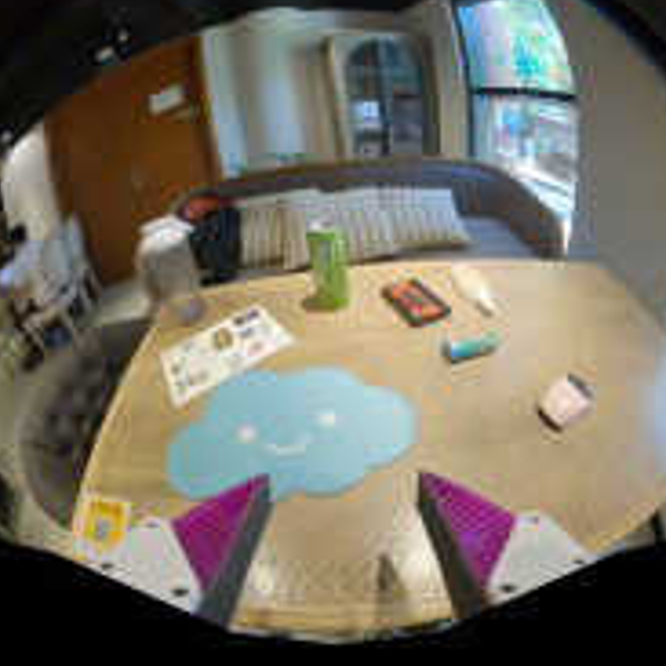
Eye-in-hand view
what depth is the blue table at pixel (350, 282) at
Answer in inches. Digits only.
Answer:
No blue table in view
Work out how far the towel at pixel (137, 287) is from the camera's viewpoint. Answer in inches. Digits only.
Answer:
Not in the image
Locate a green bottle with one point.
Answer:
(329, 267)
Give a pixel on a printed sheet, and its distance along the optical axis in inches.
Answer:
(220, 351), 20.3 inches
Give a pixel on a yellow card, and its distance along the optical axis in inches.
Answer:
(103, 522), 10.8 inches
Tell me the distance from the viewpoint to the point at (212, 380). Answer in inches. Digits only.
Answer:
18.2
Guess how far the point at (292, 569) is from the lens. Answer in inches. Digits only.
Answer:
9.5
